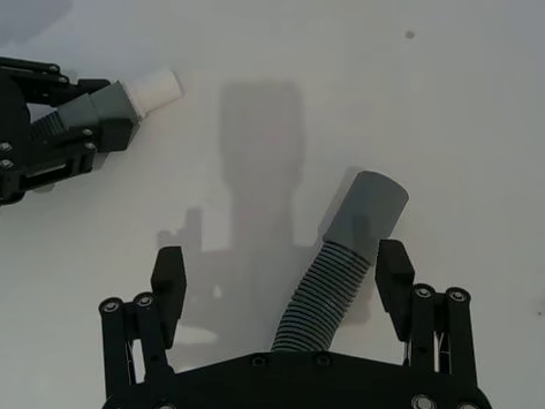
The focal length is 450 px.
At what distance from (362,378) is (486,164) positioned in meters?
0.176

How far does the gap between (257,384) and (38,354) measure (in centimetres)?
18.8

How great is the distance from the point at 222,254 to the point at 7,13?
0.765 ft

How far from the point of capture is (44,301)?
25.3cm

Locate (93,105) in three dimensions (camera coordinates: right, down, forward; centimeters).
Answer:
(-10.2, -5.7, 25.6)

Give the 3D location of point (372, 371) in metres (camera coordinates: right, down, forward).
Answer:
(0.025, 0.042, 0.114)

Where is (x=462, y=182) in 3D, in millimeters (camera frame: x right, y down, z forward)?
(102, -12, 245)

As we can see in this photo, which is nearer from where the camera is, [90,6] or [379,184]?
[379,184]

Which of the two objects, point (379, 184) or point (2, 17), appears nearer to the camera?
point (379, 184)

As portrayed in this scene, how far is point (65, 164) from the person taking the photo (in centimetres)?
23.9

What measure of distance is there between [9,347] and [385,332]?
205mm

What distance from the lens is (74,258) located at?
258 millimetres

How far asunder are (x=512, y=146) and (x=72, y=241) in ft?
0.832

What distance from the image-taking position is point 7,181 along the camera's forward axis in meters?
0.212

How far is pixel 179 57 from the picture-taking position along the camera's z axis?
282 millimetres

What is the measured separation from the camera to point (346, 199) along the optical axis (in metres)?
0.229

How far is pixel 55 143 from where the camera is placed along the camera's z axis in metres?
0.231

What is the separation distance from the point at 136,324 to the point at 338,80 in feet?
0.611

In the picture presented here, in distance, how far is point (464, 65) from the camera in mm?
266

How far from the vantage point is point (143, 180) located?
26.3 centimetres
